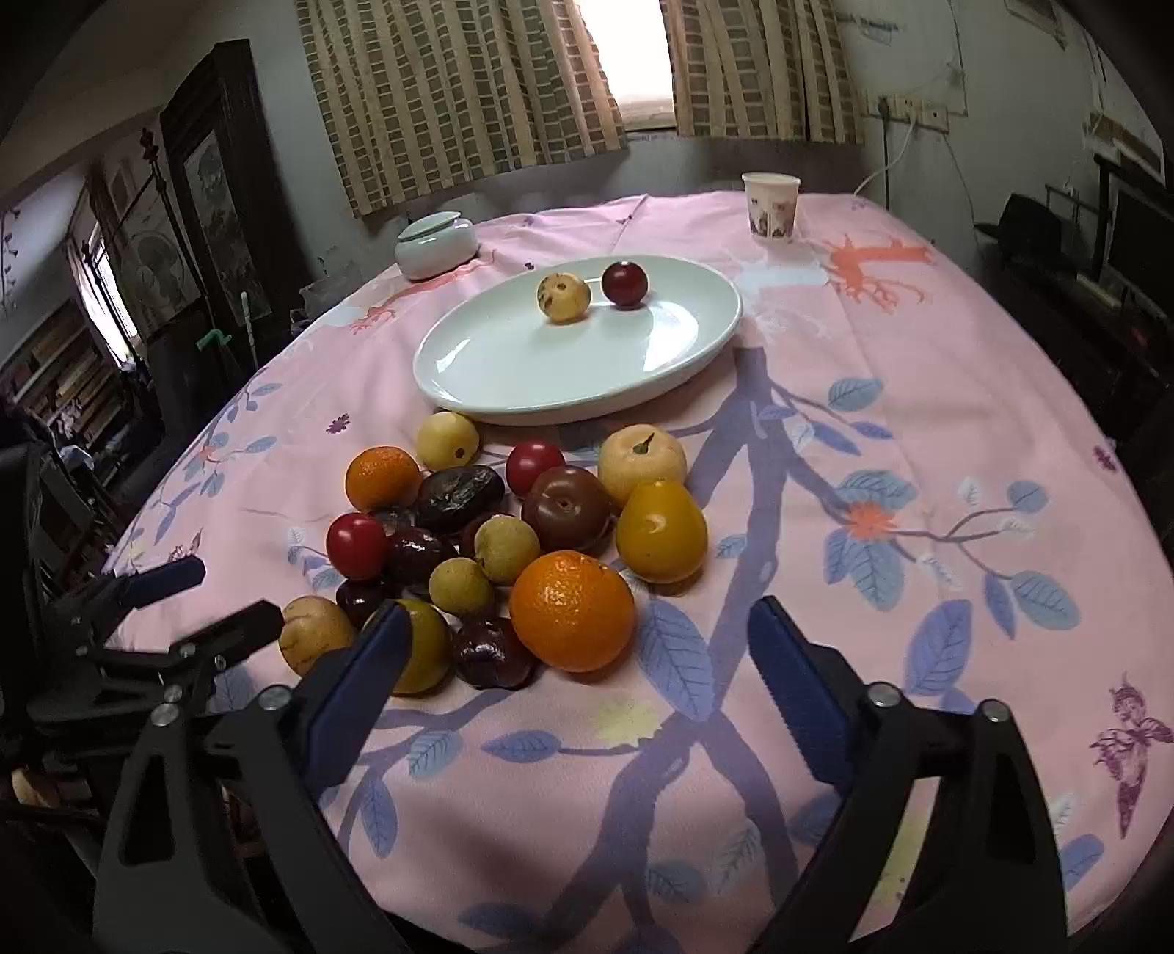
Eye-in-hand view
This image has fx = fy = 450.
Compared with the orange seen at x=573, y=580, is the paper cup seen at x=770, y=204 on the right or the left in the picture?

right

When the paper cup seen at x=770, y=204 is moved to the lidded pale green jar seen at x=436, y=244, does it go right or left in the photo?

left

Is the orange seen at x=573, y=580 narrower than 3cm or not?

no

